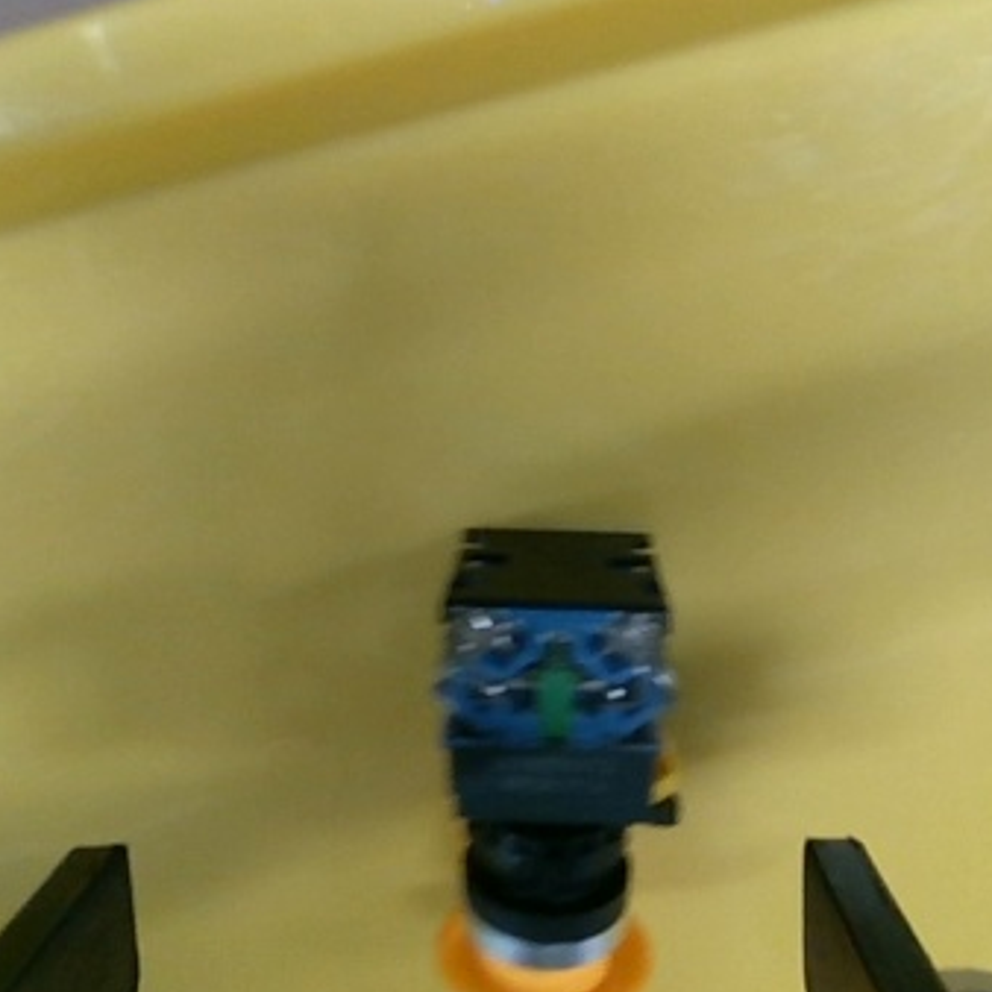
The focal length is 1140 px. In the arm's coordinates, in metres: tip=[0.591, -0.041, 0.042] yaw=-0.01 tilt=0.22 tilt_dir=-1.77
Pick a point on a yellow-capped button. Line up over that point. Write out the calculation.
Yellow-capped button: pixel (553, 770)
Going straight down, the gripper lands at: (478, 789)
Gap right in the picture ≈ 0.012 m
Gap up in the picture ≈ 0.004 m
Picture right, in the arm's axes = (cos(yaw), sin(yaw)) = (cos(-0.01), sin(-0.01)) = (1.000, -0.010)
Picture up, in the arm's axes = (-sin(yaw), cos(yaw)) = (0.010, 1.000)
Move = gap right · picture right + gap up · picture up = 0.012 · (1.000, -0.010) + 0.004 · (0.010, 1.000) = (0.012, 0.004) m
Target = tip + move = (0.591, -0.041) + (0.012, 0.004) = (0.603, -0.037) m
Distance to move = √(0.012² + 0.004²) = 0.013 m
Lined up before moving (within 0.02 m)? 0.013 < 0.02, so yes
